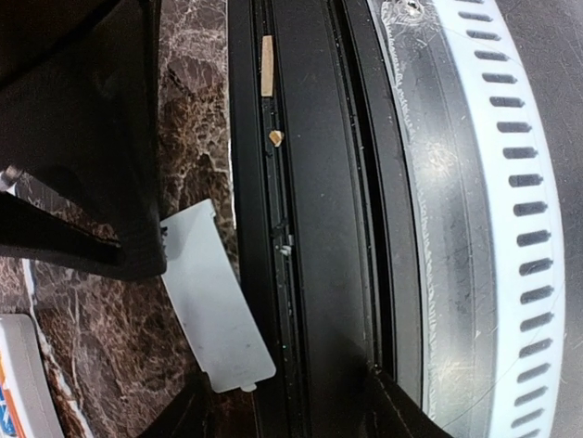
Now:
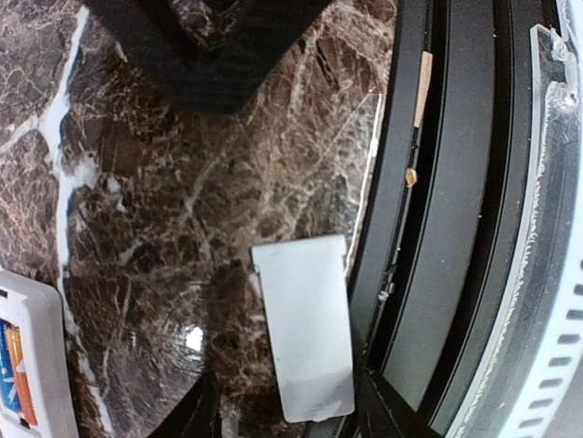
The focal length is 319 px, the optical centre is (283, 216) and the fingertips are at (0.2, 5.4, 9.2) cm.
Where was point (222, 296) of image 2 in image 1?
[140, 282]
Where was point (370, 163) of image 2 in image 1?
[227, 136]
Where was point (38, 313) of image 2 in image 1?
[11, 330]
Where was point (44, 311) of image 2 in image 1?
[17, 332]
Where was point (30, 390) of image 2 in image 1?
[16, 409]
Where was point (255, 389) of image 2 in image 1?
[191, 366]
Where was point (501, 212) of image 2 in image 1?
[374, 131]
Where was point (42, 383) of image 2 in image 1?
[25, 404]
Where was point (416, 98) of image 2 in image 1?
[260, 75]
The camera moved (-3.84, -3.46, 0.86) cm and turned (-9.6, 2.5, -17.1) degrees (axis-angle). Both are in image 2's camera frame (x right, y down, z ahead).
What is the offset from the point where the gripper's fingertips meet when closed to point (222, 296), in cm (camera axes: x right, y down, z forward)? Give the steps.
In image 1: (140, 282)
Lens distortion: large, but it has little effect on this depth
Corrected for the turn = (140, 282) rotated by (9.6, -2.5, 17.1) degrees = (119, 182)
Disparity in y = 182 − 296 = -114 px
Pixels from centre = 182 − 216 = -34 px
Depth = (focal length × move down − pixels from centre × move ahead) / disparity = (319 × (-3.46) − (-34) × 0.86) / (-114) = (-1103.74 − (-29.24)) / (-114) = -1074.5 / (-114) = 9.4 cm
Right of the camera = (x − centre x) × depth / focal length = (222 − 283) × 9.4 / 319 = -1.8 cm
Down from the camera = (y − centre y) × depth / focal length = (296 − 216) × 9.4 / 319 = 2.4 cm
From the fingertips = (right, down, depth) − fingertips = (-1.8, 2.4, 9.4) − (0.2, 5.4, 9.2) = (-2.0, -3.0, 0.2) cm
If I closed now, would that point be between the fingertips? no
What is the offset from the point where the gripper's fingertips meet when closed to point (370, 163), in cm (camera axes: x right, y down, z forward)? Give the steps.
In image 1: (227, 136)
Lens distortion: small
Corrected for the turn = (227, 136) rotated by (9.6, -2.5, 17.1) degrees = (245, 60)
Disparity in x = 245 − 370 = -125 px
Pixels from centre = 245 − 283 = -38 px
Depth = (focal length × move right − pixels from centre × move ahead) / disparity = (319 × (-3.84) − (-38) × 0.86) / (-125) = (-1224.96 − (-32.68)) / (-125) = -1192.28 / (-125) = 9.5 cm
Right of the camera = (x − centre x) × depth / focal length = (370 − 283) × 9.5 / 319 = 2.6 cm
Down from the camera = (y − centre y) × depth / focal length = (163 − 216) × 9.5 / 319 = -1.6 cm
From the fingertips = (right, down, depth) − fingertips = (2.6, -1.6, 9.5) − (0.2, 5.4, 9.2) = (2.4, -7.0, 0.3) cm
If I closed now, would that point be between the fingertips? no
